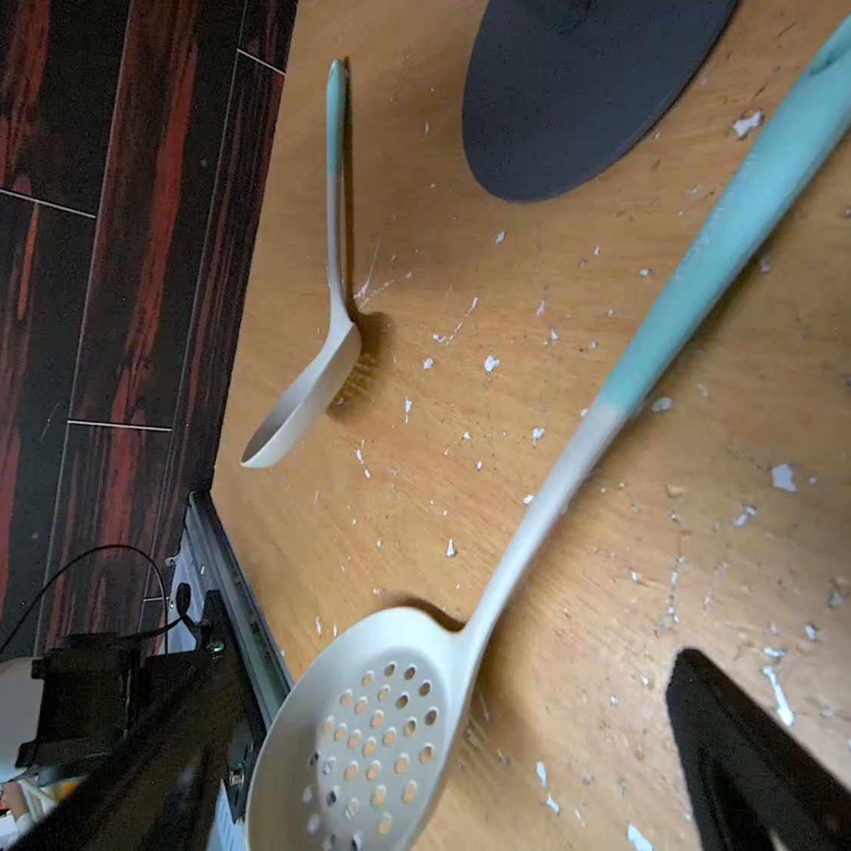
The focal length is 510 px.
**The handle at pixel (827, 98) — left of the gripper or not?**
No

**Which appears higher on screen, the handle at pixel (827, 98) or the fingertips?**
The handle at pixel (827, 98)

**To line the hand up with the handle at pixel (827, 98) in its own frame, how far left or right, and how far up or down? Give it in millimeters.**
89 right, then 92 up

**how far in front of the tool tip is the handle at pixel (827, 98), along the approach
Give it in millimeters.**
72

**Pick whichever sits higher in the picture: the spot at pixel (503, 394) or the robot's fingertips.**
The spot at pixel (503, 394)

